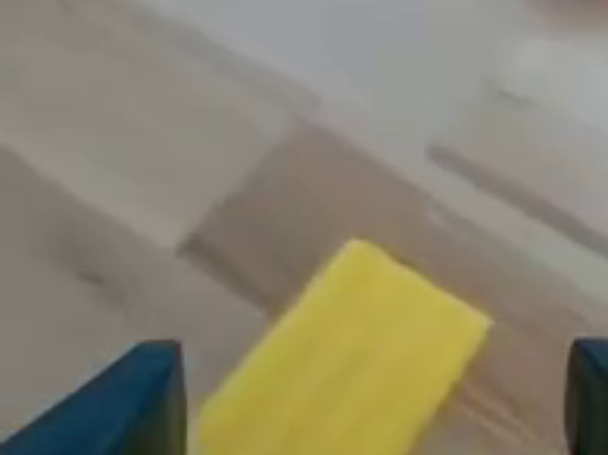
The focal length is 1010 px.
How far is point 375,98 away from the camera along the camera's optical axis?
18.7 cm

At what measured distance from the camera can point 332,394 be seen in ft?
0.438

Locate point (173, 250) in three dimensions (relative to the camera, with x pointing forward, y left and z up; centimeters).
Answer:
(16.0, 2.1, -0.4)

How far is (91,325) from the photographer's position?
0.150 metres

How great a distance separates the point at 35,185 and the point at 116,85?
0.026 m

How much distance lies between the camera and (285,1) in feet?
0.658

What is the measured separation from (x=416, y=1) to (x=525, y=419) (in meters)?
0.093

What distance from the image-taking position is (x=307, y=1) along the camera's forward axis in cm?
20.2

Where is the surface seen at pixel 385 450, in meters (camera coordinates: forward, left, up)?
(0.130, -0.010, -0.028)

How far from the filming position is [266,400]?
133 millimetres

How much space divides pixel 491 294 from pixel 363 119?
4.1 centimetres

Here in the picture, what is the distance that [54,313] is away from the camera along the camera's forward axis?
0.150 metres

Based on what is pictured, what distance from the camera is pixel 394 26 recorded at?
200mm

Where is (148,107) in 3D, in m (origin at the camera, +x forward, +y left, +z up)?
(0.178, 0.027, 0.021)

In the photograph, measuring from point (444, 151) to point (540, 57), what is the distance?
0.035m

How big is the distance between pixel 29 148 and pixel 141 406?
3.59 inches

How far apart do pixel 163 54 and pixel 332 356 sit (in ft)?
0.250

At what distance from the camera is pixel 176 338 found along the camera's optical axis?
0.150 metres
